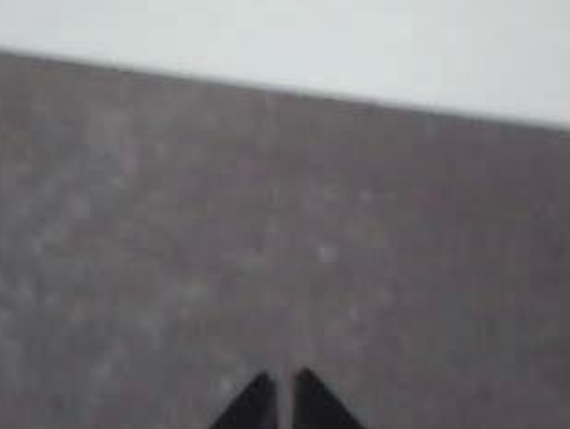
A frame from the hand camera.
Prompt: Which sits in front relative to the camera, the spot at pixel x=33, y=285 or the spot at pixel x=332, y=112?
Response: spot at pixel x=33, y=285

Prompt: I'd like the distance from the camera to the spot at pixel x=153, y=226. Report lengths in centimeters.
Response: 51.1

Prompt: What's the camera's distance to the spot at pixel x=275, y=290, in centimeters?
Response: 45.8

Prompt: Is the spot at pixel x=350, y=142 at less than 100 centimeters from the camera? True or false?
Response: true

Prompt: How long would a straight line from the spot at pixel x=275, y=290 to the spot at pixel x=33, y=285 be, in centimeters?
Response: 13.0

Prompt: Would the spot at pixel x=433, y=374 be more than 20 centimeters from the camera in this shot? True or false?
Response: true

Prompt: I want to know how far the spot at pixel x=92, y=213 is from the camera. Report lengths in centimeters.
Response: 51.8

